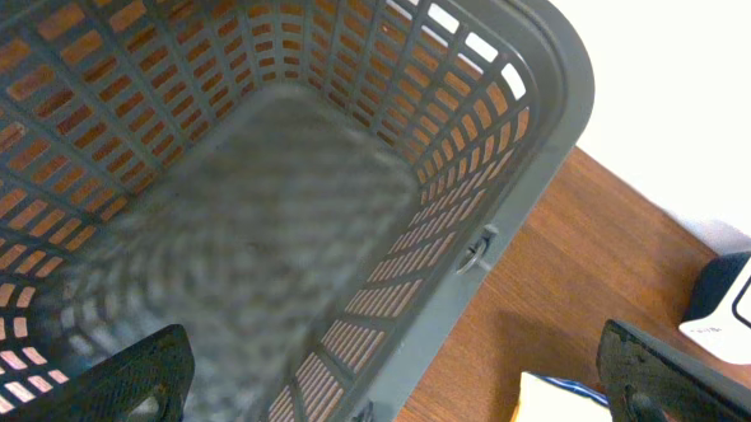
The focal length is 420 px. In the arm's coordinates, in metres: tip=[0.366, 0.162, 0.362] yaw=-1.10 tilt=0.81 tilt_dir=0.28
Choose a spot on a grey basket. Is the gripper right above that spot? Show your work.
Grey basket: pixel (330, 113)
Spot straight below the gripper: (330, 341)
Error right in the picture ~ -0.013 m
Error up in the picture ~ 0.257 m
Picture right, in the arm's axes = (cos(yaw), sin(yaw)) = (cos(-1.10), sin(-1.10)) = (0.454, -0.891)
Picture up, in the arm's axes = (-sin(yaw), cos(yaw)) = (0.891, 0.454)
Move = error right * picture right + error up * picture up = -0.013 * (0.454, -0.891) + 0.257 * (0.891, 0.454) = (0.223, 0.128) m
Target = tip + move = (0.366, 0.162) + (0.223, 0.128) = (0.589, 0.290) m
Length of the move = sqrt(0.223**2 + 0.128**2) = 0.257 m
Lined up (within 0.02 m)? 0.257 >= 0.02, so no
